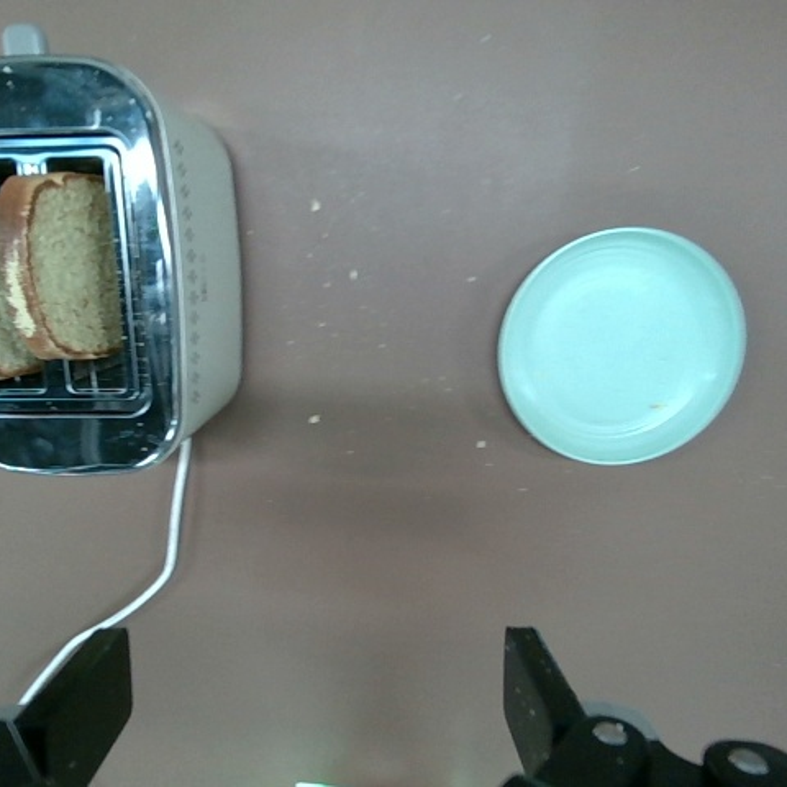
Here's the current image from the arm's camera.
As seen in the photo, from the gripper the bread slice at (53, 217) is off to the left.
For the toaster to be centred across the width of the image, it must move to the right.
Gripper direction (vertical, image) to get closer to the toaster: up.
